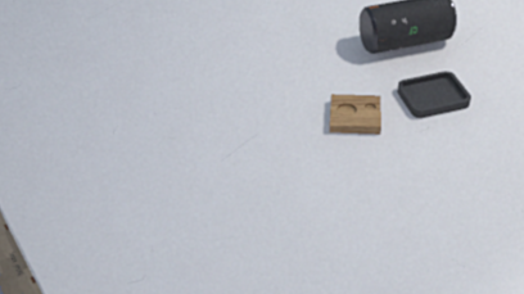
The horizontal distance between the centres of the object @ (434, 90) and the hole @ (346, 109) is 4.7 inches.
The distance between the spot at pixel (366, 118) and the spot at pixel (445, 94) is 4.7 inches.
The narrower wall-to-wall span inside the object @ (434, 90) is 2.2 inches.
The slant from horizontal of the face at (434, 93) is 0°.
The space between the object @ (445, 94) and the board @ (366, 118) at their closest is 1.1 inches.
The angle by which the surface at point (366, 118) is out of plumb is 90°.
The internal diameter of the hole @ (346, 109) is 1.0 inches.
